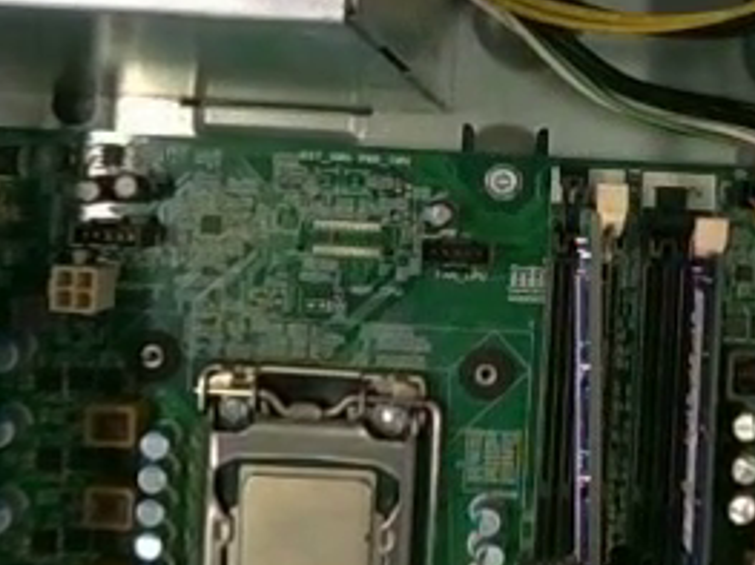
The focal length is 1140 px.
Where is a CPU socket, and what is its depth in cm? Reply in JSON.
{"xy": [314, 448], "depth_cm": 24.8}
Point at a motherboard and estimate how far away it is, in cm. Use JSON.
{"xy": [156, 437], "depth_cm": 24.6}
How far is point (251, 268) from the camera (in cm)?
25.5
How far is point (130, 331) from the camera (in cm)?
25.5
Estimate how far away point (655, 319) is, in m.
0.247
